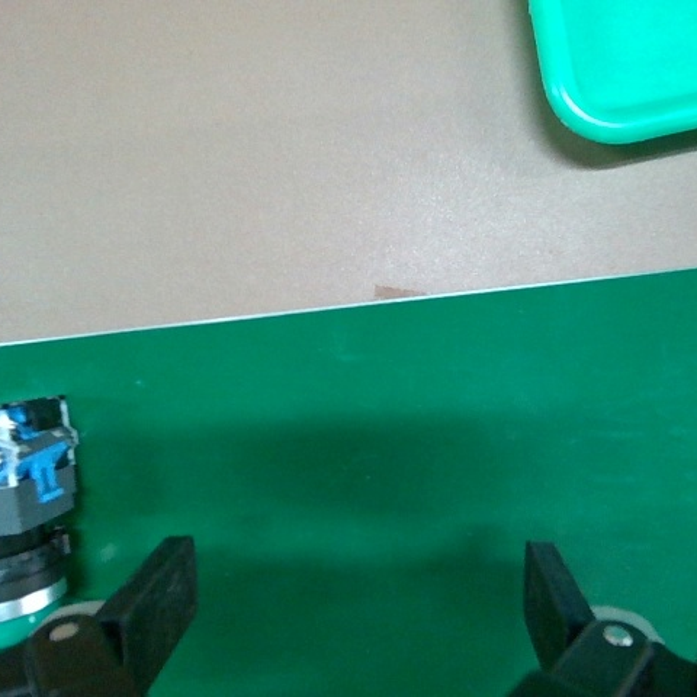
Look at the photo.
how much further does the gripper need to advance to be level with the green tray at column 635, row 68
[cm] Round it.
10 centimetres
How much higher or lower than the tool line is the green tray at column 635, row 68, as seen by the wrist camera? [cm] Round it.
up: 17 centimetres
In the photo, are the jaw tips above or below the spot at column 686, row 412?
below
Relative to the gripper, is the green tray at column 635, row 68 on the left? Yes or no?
no
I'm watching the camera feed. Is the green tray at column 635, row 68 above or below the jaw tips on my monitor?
above
